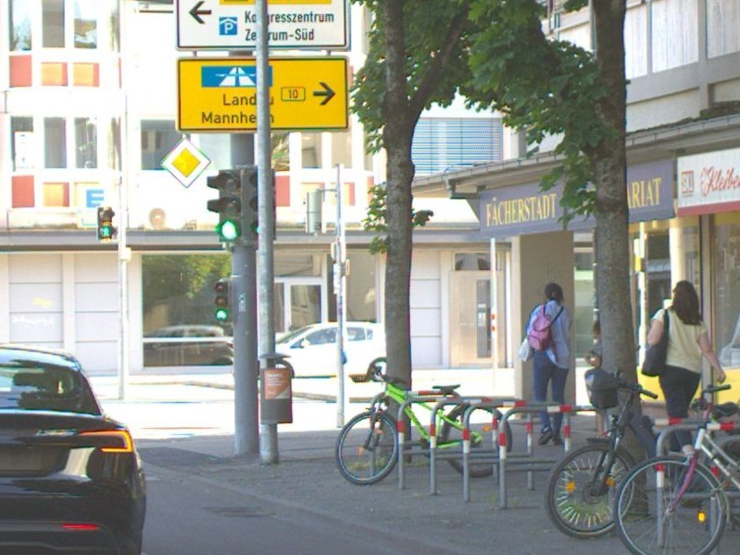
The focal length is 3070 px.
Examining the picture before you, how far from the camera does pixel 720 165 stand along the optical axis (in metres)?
28.9

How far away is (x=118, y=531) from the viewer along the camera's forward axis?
17.5 m

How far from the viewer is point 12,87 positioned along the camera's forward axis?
7717cm

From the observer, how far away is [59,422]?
57.1ft

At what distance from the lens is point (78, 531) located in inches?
683

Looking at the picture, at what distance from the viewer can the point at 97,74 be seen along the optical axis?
77.4 meters

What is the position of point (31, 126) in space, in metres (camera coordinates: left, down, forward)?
(8.54, -3.79, 77.36)

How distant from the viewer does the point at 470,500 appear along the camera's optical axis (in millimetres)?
24865

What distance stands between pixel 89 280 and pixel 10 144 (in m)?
3.98

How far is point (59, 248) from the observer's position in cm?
7753

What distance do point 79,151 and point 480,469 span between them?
5019 cm

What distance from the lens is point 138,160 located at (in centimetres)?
7860

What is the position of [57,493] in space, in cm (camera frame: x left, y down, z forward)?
(177, 122, 1735)

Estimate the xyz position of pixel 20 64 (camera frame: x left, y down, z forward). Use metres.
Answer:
(8.82, -5.33, 77.22)
